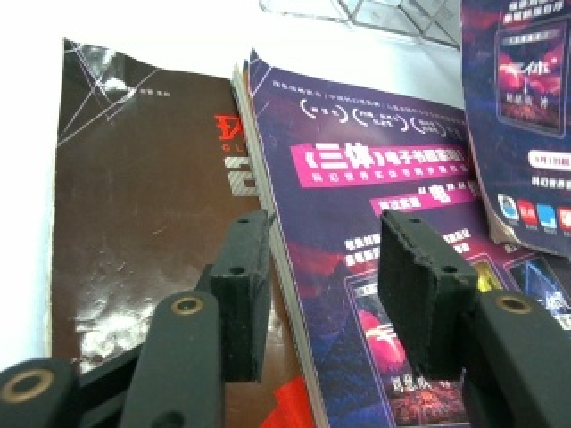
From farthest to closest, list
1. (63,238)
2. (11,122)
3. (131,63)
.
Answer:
(131,63) > (11,122) > (63,238)

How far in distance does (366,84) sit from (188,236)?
0.591ft

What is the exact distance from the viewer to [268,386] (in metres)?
0.129

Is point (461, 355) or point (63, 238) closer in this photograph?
point (461, 355)

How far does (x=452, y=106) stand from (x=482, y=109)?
7.1 cm

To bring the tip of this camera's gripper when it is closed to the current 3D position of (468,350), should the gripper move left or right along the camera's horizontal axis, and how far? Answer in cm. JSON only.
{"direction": "right", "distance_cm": 2.1}

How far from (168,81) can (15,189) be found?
0.089m

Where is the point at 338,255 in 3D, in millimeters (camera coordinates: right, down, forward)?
(22, 18, 162)

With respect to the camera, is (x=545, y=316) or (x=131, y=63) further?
(x=131, y=63)

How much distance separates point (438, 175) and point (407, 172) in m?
0.022

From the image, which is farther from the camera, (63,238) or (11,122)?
(11,122)

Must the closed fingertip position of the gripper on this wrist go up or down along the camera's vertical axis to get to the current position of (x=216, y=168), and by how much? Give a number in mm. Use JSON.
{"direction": "up", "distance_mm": 28}

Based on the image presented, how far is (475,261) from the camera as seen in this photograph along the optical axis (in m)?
0.193

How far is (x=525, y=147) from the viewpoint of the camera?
212mm

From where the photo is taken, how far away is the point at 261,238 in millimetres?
90

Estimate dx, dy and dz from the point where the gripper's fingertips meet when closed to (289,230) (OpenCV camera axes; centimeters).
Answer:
(-1.0, -0.1, 4.4)

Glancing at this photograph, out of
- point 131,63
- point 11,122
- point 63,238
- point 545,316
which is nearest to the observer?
point 545,316

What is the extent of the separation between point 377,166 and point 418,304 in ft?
0.444

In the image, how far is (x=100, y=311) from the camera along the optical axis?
12.3 centimetres

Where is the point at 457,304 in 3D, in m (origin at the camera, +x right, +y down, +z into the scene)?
(0.032, 0.017, 0.071)

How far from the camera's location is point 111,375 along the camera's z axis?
6.4 centimetres

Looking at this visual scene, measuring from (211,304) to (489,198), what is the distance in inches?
7.94

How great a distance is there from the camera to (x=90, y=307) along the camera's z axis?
12.2cm

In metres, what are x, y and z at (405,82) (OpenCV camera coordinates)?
(0.091, -0.099, 0.291)

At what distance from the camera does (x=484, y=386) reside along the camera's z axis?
0.063m

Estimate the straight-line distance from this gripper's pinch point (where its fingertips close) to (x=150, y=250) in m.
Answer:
0.067

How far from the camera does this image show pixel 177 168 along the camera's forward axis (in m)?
0.165
